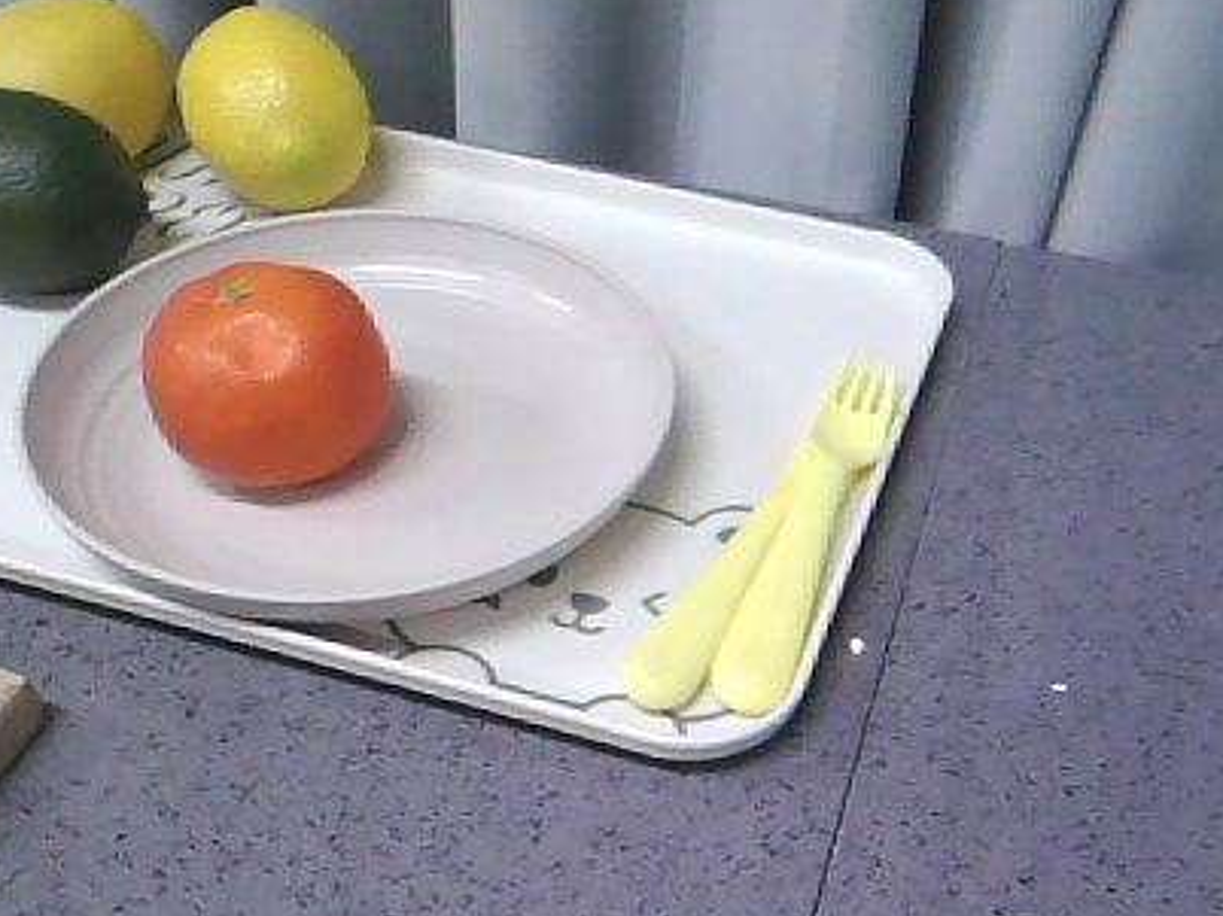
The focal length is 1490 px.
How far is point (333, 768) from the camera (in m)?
0.40
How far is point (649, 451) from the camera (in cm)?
45.7
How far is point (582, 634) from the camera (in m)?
0.43
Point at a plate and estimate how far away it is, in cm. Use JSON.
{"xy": [530, 363], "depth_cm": 51.5}
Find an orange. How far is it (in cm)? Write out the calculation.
Position in the image: (266, 369)
Endpoints: (144, 374), (390, 374)
Apparent span = 390 - 144 = 246 px
Actual span ≈ 6.9 cm
Distance from the camera = focal length × actual span / apparent span = 1490 × 6.9 / 246 = 41.8 cm
